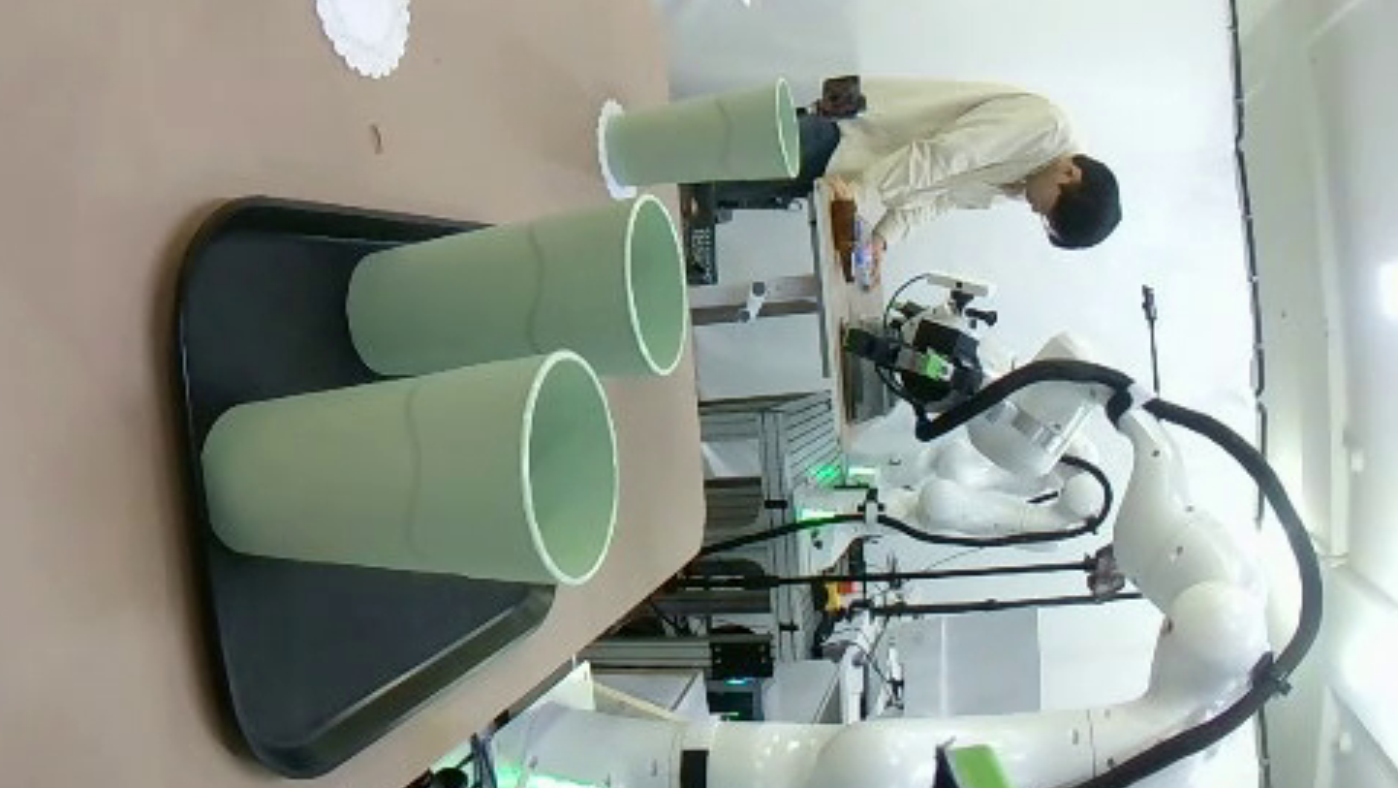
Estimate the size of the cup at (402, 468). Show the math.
Physical size ≈ 17.0 cm
Opposite edges: (201, 468), (614, 468)
Apparent size = 614 - 201 = 413 px
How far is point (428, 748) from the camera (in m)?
0.58
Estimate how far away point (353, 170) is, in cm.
54.6
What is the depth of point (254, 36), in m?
0.46
